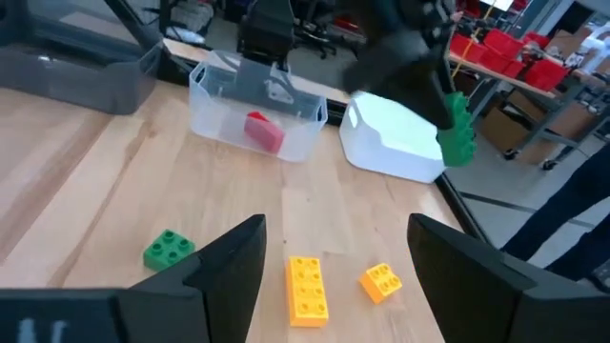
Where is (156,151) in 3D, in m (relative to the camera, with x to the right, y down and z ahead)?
(-0.178, -0.026, 0.366)

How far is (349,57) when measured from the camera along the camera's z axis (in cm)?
352.0

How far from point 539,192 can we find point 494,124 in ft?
2.73

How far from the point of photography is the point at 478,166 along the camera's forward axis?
8.596 ft

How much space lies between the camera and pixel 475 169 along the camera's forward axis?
100.90 inches

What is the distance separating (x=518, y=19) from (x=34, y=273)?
183.00 inches

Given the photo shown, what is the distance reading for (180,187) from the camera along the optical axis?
33.9 centimetres

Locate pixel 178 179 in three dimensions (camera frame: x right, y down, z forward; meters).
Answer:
(-0.143, 0.007, 0.346)

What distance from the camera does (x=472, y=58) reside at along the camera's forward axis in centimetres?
216.5

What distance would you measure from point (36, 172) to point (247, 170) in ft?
0.69

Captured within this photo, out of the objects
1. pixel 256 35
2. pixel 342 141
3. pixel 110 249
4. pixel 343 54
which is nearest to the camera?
pixel 110 249

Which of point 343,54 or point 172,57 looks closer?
point 172,57

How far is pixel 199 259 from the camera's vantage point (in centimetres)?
7.1

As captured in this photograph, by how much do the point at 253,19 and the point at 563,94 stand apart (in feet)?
10.14

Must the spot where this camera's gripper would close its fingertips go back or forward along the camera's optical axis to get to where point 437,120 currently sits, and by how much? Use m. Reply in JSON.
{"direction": "forward", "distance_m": 0.150}

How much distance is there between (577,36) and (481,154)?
120.7 cm

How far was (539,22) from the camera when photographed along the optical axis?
152.76 inches

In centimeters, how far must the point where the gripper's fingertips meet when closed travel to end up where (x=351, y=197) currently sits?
32.6

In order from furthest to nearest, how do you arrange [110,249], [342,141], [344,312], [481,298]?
[342,141], [344,312], [110,249], [481,298]

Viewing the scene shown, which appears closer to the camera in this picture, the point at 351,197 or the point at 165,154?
the point at 165,154

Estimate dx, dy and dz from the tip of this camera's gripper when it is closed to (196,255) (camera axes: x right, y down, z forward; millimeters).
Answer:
(-37, 1, -36)

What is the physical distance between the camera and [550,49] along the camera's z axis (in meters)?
2.80

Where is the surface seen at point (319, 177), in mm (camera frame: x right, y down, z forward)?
(19, 6, 440)

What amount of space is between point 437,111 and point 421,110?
13 mm

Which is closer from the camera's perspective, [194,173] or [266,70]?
[194,173]

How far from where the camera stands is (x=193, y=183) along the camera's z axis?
0.35 m

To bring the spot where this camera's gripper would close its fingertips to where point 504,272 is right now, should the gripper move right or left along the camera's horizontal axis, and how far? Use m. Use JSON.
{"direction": "right", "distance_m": 0.031}
